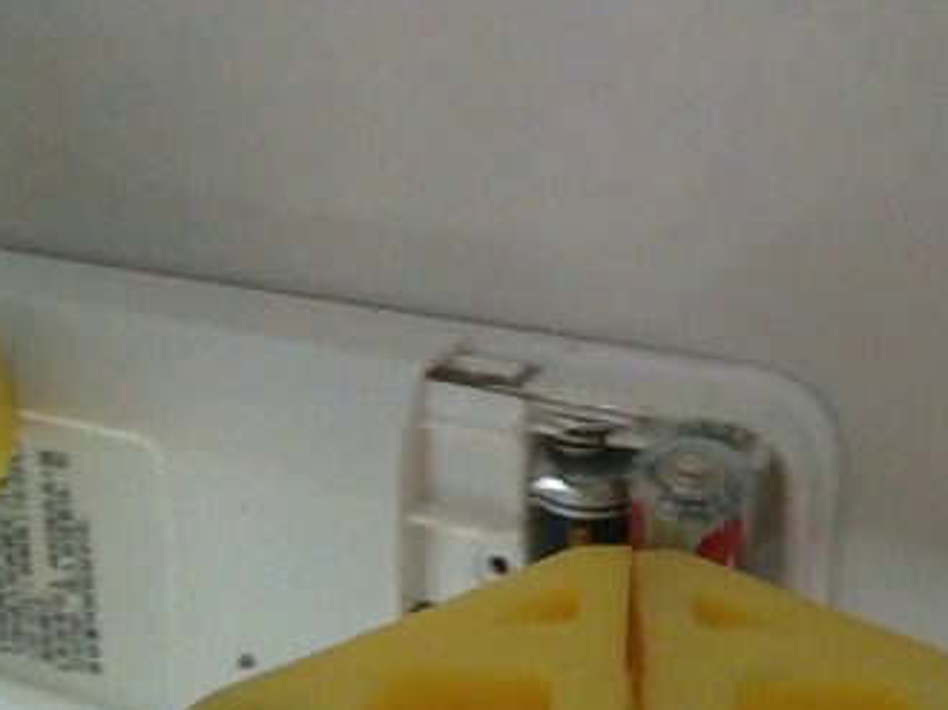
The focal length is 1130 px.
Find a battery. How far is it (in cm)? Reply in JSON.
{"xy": [693, 484], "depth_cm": 9.6}
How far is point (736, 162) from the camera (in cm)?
10.1
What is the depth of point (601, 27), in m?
0.103
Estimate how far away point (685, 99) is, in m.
0.102
